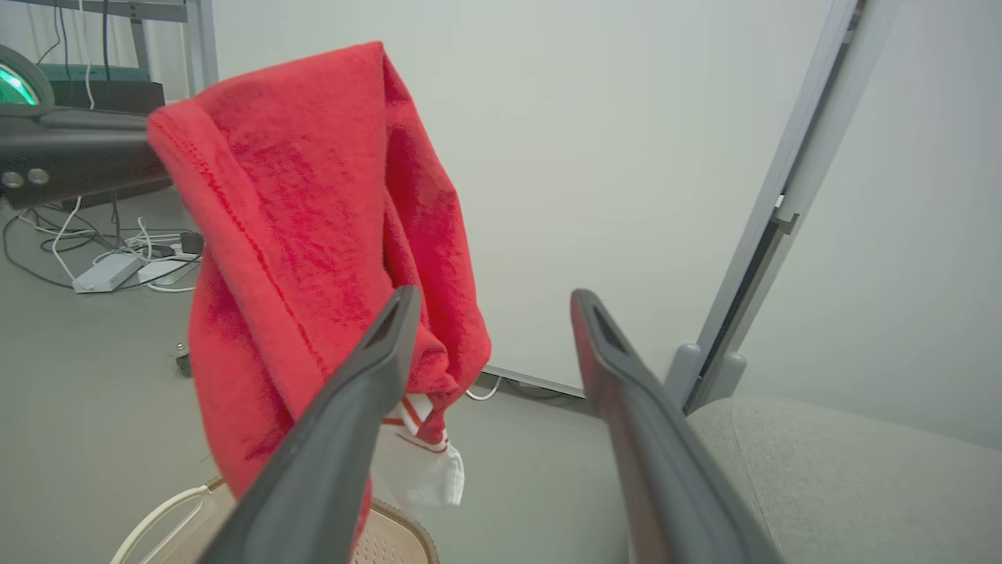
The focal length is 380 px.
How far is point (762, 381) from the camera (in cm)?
68.7
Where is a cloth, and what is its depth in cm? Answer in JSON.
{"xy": [293, 150], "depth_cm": 13.0}
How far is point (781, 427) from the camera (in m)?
0.366
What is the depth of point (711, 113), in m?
0.544
